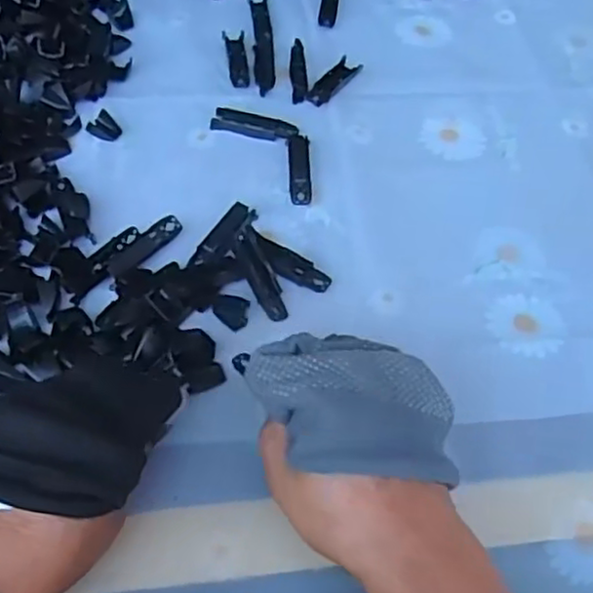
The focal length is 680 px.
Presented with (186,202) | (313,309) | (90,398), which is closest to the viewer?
(90,398)

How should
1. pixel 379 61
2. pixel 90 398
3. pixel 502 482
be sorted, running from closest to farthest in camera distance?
pixel 90 398, pixel 502 482, pixel 379 61

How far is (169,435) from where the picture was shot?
37.3cm

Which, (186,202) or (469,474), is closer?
(469,474)

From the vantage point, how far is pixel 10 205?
443mm

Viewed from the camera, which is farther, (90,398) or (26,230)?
(26,230)

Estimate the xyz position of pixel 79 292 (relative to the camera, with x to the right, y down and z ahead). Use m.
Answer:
(-0.136, -0.002, 0.420)

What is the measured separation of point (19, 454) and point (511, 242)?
34.4cm

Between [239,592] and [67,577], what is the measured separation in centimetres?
8.8

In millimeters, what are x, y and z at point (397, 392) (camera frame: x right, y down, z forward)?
(48, 46, 329)

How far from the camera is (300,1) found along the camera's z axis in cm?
60.3

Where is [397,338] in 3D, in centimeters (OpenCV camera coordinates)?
(6.0, 2.6, 41.8)

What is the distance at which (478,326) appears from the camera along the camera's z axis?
430 mm

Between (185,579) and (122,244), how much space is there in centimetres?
21.1

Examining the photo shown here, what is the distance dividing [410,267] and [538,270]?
0.086m

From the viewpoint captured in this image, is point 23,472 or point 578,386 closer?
point 23,472

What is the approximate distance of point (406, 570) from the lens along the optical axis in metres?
0.289

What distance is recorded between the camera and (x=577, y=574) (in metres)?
0.358

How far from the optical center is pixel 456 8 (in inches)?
24.75

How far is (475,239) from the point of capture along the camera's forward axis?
475mm

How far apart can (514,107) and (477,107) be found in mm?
30

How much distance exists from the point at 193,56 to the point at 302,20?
10.1 centimetres

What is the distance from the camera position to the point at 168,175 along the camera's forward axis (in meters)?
0.487
